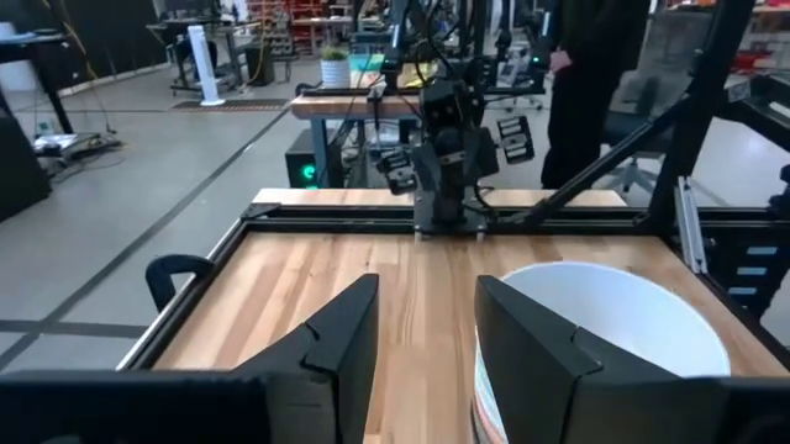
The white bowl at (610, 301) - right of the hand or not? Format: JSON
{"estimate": true}
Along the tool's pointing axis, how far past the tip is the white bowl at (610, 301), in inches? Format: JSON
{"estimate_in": 7.0}
